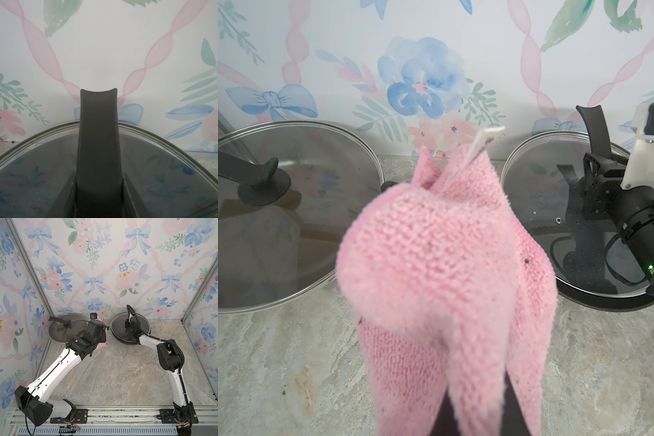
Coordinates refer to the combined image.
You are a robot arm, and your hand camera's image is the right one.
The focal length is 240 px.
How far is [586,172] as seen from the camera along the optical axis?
34.1cm

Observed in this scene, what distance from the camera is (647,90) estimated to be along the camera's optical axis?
40.5 centimetres

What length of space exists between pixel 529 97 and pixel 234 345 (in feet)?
1.964

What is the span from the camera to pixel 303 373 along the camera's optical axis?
0.369 m

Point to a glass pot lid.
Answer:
(543, 196)

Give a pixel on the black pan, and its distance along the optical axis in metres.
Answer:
(607, 302), 0.305 metres

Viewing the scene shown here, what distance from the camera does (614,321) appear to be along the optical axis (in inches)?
14.28

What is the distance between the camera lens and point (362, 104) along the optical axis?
498 millimetres

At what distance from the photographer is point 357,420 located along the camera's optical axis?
33.6 centimetres

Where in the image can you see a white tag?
(483, 143)

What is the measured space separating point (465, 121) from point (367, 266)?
0.486 m

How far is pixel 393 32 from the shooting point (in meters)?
0.394

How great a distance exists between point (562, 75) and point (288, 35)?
0.445 meters

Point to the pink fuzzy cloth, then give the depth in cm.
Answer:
[446,264], 6.6 cm

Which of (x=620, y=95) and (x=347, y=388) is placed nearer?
(x=347, y=388)

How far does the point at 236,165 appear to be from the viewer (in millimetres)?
360

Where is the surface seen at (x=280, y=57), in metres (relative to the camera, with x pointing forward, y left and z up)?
(0.446, 0.241, 0.241)

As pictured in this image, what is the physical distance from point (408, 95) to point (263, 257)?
1.094 ft

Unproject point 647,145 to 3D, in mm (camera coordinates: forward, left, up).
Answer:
(232, -233, 75)

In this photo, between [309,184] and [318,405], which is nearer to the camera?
[318,405]

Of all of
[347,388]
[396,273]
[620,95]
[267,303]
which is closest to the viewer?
[396,273]
